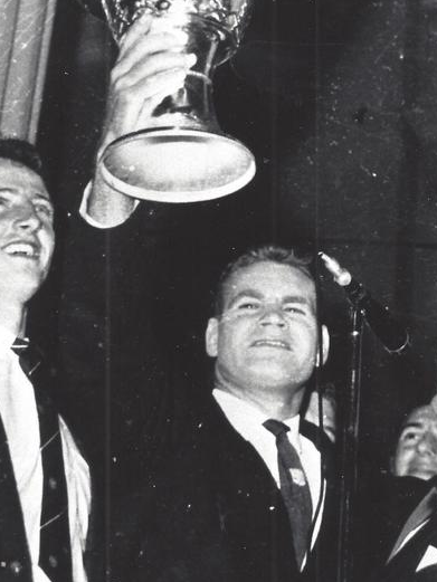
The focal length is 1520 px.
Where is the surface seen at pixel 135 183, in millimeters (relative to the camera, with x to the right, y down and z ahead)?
(-146, -189, 2691)

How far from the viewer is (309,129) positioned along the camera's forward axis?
21.0 ft

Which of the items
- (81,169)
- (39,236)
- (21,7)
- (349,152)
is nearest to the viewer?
(39,236)

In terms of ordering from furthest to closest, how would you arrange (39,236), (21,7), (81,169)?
(81,169) → (21,7) → (39,236)

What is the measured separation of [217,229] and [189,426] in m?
2.52

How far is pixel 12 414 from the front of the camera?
9.65 feet

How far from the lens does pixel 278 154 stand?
258 inches

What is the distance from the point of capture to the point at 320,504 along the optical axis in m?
3.07

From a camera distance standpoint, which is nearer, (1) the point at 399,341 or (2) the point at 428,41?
(1) the point at 399,341

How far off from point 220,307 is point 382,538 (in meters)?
0.65

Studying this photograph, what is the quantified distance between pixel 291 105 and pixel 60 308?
5.09ft

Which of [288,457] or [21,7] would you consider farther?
[21,7]

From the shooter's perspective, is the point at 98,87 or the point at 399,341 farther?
the point at 98,87

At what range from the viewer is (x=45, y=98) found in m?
4.32

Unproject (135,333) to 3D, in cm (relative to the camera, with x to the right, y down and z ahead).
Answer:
(-28, 14, 519)

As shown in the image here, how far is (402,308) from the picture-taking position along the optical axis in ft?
20.0

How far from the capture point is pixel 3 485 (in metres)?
2.73

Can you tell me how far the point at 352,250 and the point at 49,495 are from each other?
11.5 feet

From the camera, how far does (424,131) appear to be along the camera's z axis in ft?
20.8

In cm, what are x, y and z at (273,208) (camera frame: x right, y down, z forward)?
(22, -33, 615)

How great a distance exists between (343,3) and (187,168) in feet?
13.6

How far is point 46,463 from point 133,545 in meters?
0.23

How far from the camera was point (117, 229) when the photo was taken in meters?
5.69
